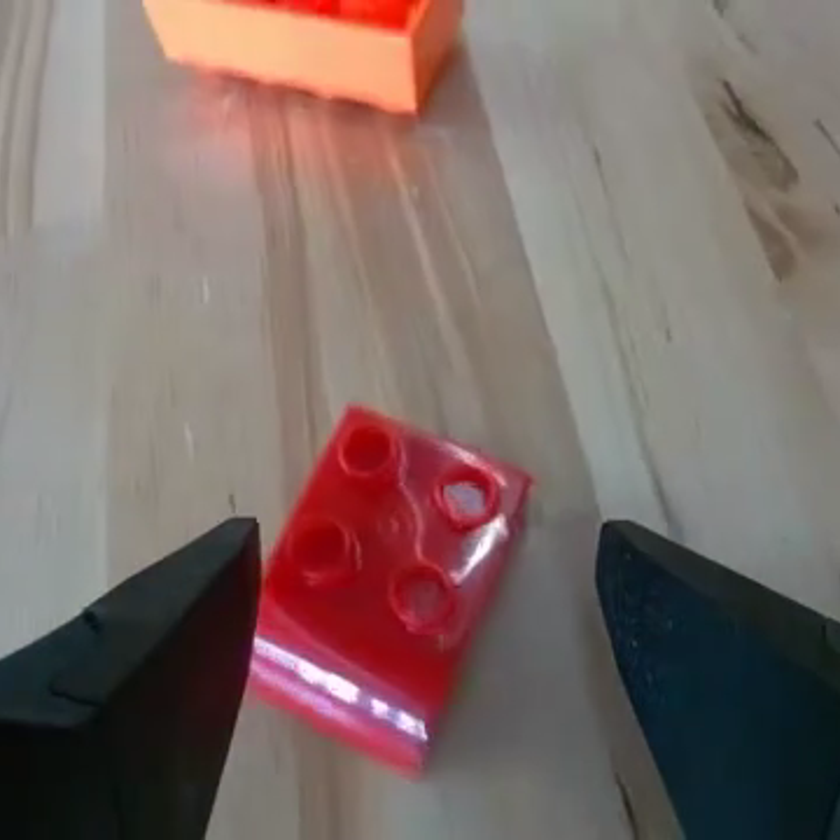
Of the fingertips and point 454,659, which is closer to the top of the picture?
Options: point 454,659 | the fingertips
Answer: the fingertips
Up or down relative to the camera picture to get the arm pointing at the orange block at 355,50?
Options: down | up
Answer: up
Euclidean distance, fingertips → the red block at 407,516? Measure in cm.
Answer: 0.9 cm
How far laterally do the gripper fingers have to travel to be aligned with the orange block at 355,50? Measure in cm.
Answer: 1.4 cm to the left
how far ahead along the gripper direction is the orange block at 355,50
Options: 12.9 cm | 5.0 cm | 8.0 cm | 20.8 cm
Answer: 8.0 cm
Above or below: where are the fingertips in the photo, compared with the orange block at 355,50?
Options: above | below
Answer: below
